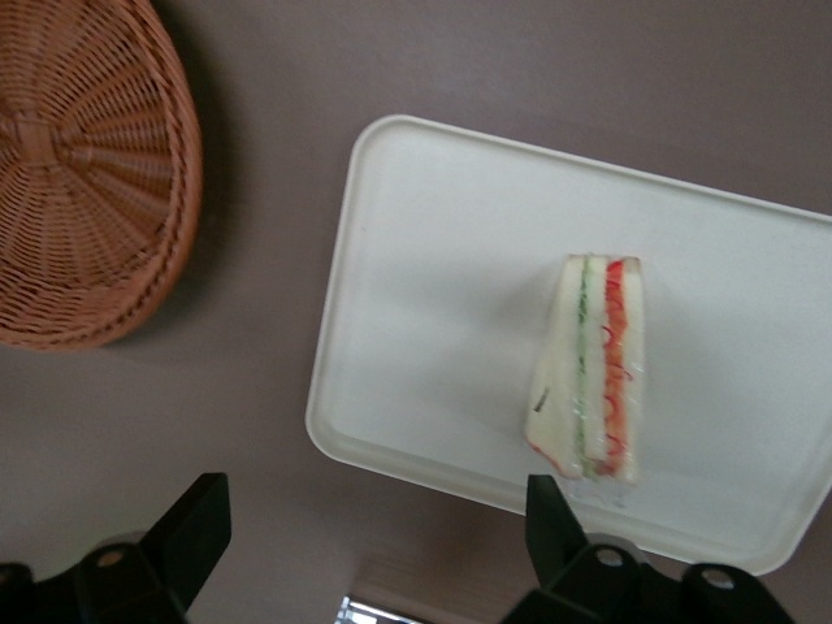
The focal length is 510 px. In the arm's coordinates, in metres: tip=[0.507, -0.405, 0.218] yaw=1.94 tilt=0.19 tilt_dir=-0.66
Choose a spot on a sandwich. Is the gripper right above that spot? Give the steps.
Sandwich: pixel (593, 369)
Spot straight below the gripper: (449, 314)
Gap right in the image ≈ 0.092 m
Gap up in the image ≈ -0.014 m
Image right, in the arm's axes = (cos(yaw), sin(yaw)) = (cos(1.94), sin(1.94)) = (-0.361, 0.933)
Image up, in the arm's axes = (-sin(yaw), cos(yaw)) = (-0.933, -0.361)
Move = gap right × image right + gap up × image up = 0.092 × (-0.361, 0.933) + (-0.014) × (-0.933, -0.361) = (-0.020, 0.091) m
New position = tip + move = (0.507, -0.405) + (-0.020, 0.091) = (0.487, -0.314) m
Distance to move = √((-0.020)² + 0.091²) = 0.093 m
Lined up (within 0.02 m)? 0.093 ≥ 0.02, so no
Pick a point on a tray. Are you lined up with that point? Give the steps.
Tray: pixel (441, 313)
Spot straight below the gripper: (449, 314)
Gap right in the image ≈ -0.006 m
Gap up in the image ≈ -0.001 m
Image right, in the arm's axes = (cos(yaw), sin(yaw)) = (cos(1.94), sin(1.94)) = (-0.361, 0.933)
Image up, in the arm's axes = (-sin(yaw), cos(yaw)) = (-0.933, -0.361)
Move = gap right × image right + gap up × image up = -0.006 × (-0.361, 0.933) + (-0.001) × (-0.933, -0.361) = (0.003, -0.005) m
New position = tip + move = (0.507, -0.405) + (0.003, -0.005) = (0.510, -0.410) m
Distance to move = √(0.003² + (-0.005)²) = 0.006 m
Lined up (within 0.02 m)? 0.006 < 0.02, so yes
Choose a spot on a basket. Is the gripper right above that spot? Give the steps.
Basket: pixel (91, 169)
Spot straight below the gripper: (449, 314)
Gap right in the image ≈ -0.260 m
Gap up in the image ≈ 0.104 m
Image right, in the arm's axes = (cos(yaw), sin(yaw)) = (cos(1.94), sin(1.94)) = (-0.361, 0.933)
Image up, in the arm's axes = (-sin(yaw), cos(yaw)) = (-0.933, -0.361)
Move = gap right × image right + gap up × image up = -0.260 × (-0.361, 0.933) + 0.104 × (-0.933, -0.361) = (-0.003, -0.280) m
New position = tip + move = (0.507, -0.405) + (-0.003, -0.280) = (0.504, -0.685) m
Distance to move = √((-0.003)² + (-0.280)²) = 0.280 m
Lined up (within 0.02 m)? 0.280 ≥ 0.02, so no
